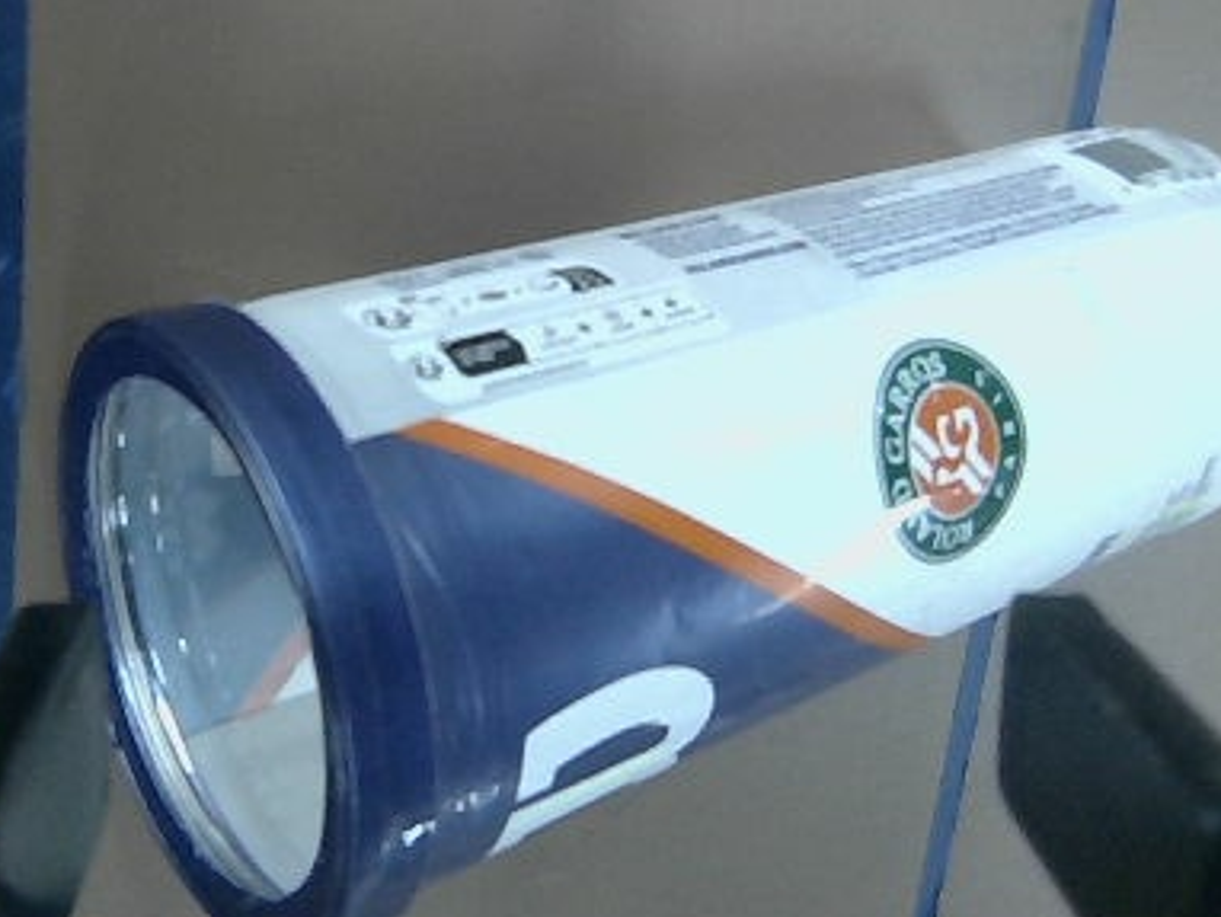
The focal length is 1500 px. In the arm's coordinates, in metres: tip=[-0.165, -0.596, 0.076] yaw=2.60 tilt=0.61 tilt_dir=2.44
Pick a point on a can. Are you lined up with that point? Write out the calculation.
Can: at (455, 544)
Going straight down, the gripper lands at: (549, 632)
Gap right in the picture: about -0.009 m
Gap up in the picture: about 0.012 m
Picture right, in the arm's axes = (cos(yaw), sin(yaw)) = (cos(2.60), sin(2.60)) = (-0.857, 0.516)
Picture up, in the arm's axes = (-sin(yaw), cos(yaw)) = (-0.516, -0.857)
Move = gap right * picture right + gap up * picture up = -0.009 * (-0.857, 0.516) + 0.012 * (-0.516, -0.857) = (0.002, -0.015) m
Goal = tip + move = (-0.165, -0.596) + (0.002, -0.015) = (-0.163, -0.611) m
Length of the move = sqrt(0.002^2 + (-0.015)^2) = 0.015 m
Lined up (within 0.02 m)? 0.015 < 0.02, so yes
